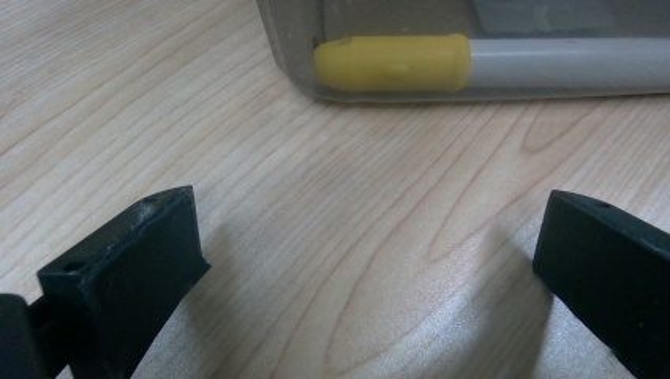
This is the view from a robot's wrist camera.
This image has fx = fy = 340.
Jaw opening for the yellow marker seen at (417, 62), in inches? Just about 0.6 in.
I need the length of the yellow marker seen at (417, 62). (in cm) around 4.7 cm
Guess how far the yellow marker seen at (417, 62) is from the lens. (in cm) Depth: 10.2 cm.
